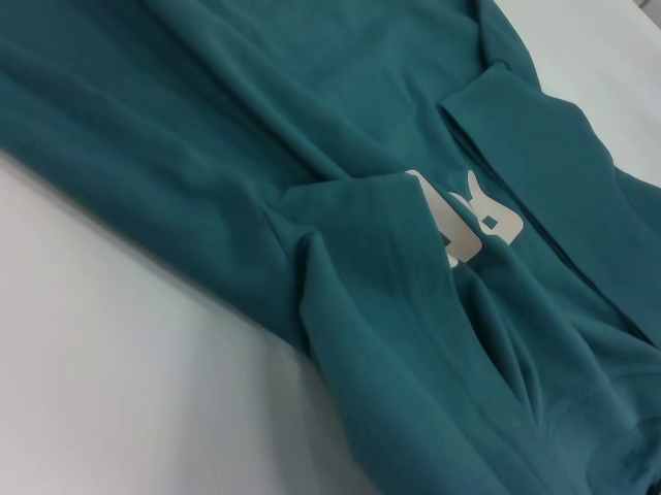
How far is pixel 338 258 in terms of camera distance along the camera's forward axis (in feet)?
0.92

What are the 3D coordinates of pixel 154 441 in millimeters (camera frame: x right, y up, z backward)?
(-56, -63, -208)

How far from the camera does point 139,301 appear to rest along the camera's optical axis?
233mm

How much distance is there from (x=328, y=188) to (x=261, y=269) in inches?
2.05

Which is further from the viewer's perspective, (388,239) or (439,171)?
(439,171)

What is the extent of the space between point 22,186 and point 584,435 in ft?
0.86

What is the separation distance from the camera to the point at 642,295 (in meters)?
0.38

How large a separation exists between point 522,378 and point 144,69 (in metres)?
0.22

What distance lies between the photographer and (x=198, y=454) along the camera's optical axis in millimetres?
213

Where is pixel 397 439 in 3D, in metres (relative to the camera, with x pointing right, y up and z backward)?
(0.026, -0.066, -0.220)

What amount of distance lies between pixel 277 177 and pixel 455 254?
0.10 m

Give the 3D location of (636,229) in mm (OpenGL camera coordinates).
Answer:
(198, 14, -401)

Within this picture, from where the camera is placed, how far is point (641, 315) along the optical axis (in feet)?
1.20

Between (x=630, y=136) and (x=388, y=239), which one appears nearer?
(x=388, y=239)

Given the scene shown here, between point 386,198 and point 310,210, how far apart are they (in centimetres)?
3.5

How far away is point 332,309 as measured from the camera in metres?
0.25

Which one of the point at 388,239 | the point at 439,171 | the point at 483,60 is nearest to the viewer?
the point at 388,239

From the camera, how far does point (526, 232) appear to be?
362 millimetres

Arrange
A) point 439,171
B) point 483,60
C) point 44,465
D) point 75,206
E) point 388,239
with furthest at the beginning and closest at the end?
point 483,60 > point 439,171 > point 388,239 > point 75,206 > point 44,465

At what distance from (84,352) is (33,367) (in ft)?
0.05

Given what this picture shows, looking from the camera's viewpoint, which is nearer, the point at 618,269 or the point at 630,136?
the point at 618,269

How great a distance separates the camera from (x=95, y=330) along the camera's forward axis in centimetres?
21.9

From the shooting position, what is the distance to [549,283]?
0.35m
